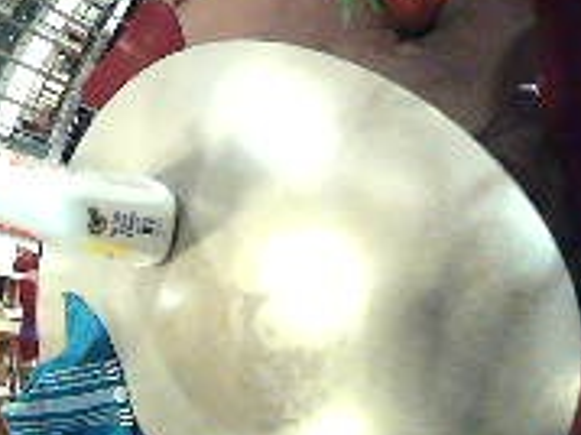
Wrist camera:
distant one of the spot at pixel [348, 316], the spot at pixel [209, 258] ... spot at pixel [209, 258]
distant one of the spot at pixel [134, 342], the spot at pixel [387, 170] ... spot at pixel [134, 342]
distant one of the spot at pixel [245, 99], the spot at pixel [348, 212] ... spot at pixel [245, 99]
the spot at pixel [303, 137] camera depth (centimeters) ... 12.8
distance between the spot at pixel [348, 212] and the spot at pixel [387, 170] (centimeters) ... 2.5
